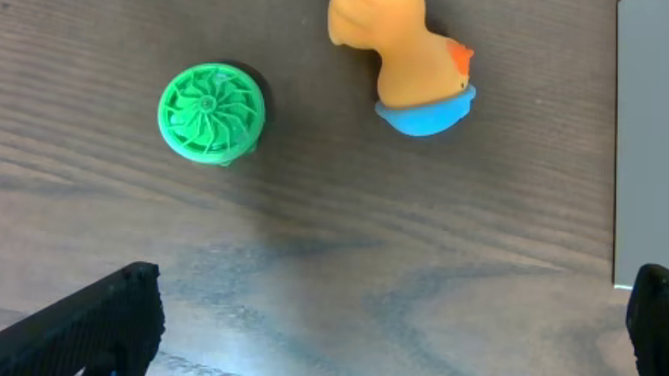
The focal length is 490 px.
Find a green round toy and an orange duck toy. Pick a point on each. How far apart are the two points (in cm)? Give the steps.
Green round toy: at (212, 100), depth ~ 24.4 cm
Orange duck toy: at (376, 8), depth ~ 25.1 cm
Gap in the image plane ~ 9.4 cm
Depth gap = 25.1 - 24.4 = 0.7 cm
Distance = sqrt(gap in the image plane**2 + depth gap**2) = sqrt(9.4**2 + 0.7**2) = 9.4 cm
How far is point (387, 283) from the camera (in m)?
0.264
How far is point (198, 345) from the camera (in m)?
0.242
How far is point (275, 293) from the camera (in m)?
0.254
